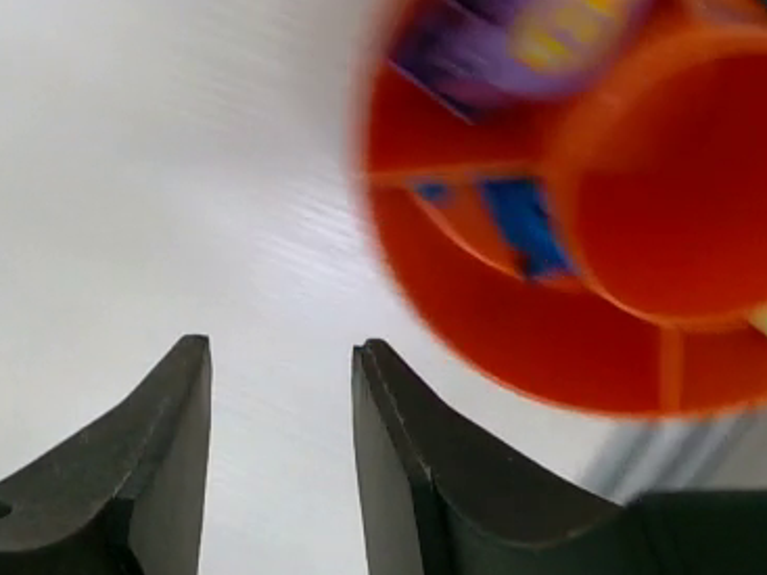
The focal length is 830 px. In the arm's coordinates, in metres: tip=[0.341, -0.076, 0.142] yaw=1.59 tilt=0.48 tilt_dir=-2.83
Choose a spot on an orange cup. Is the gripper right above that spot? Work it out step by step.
Orange cup: pixel (724, 164)
Going straight down, the gripper lands at: (350, 130)
Error right in the picture ≈ 0.104 m
Error up in the picture ≈ 0.011 m, after correcting for the viewing angle (in raw pixels, the point is below the landing spot)
Picture right, in the arm's axes = (cos(yaw), sin(yaw)) = (cos(1.59), sin(1.59)) = (-0.019, 1.000)
Picture up, in the arm's axes = (-sin(yaw), cos(yaw)) = (-1.000, -0.019)
Move = error right * picture right + error up * picture up = 0.104 * (-0.019, 1.000) + 0.011 * (-1.000, -0.019) = (-0.013, 0.104) m
Target = tip + move = (0.341, -0.076) + (-0.013, 0.104) = (0.328, 0.028) m
Distance to move = sqrt((-0.013)^2 + 0.104^2) = 0.105 m
Lined up (within 0.02 m)? 0.105 >= 0.02, so no
